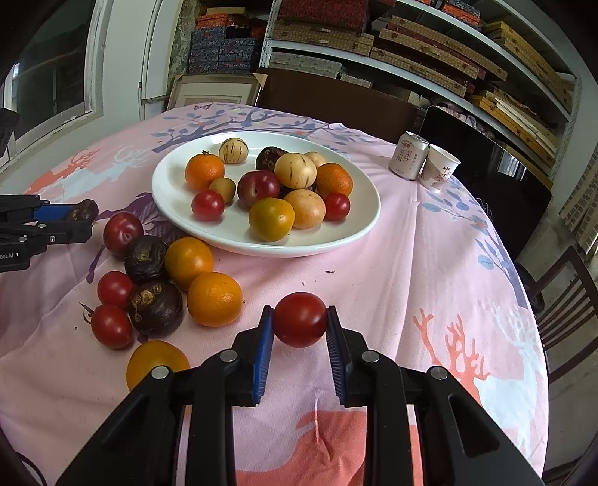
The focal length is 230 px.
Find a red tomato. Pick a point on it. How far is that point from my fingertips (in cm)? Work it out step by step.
Where the fingertips would meet: pixel (302, 318), depth ≈ 12.9 cm
Red tomato: pixel (299, 319), depth ≈ 11.1 cm
Forward = object depth - fingertip depth = 11.1 - 12.9 = -1.8 cm
Right of the fingertips ≈ -0.2 cm
Down from the fingertips ≈ -0.4 cm
Straight-line distance = √(forward² + right² + down²) = √((-1.8)² + (-0.2)² + (-0.4)²) = 1.9 cm
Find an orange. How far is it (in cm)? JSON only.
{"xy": [215, 297], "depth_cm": 12.8}
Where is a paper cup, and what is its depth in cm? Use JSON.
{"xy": [441, 164], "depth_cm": 35.8}
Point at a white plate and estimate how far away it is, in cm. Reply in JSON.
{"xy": [171, 178], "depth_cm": 21.7}
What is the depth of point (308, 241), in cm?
20.8
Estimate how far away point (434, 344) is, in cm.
15.9
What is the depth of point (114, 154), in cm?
27.4
